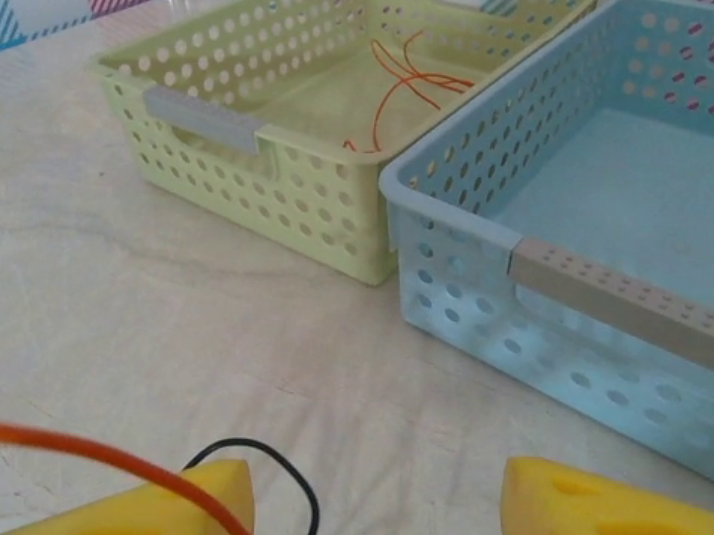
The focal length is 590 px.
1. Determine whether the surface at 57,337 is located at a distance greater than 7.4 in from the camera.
yes
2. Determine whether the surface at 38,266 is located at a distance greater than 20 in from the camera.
no
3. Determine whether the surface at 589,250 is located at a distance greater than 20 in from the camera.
no
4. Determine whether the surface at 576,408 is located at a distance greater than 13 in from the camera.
no
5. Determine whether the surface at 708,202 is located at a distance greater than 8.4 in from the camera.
yes
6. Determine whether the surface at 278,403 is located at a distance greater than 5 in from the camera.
yes
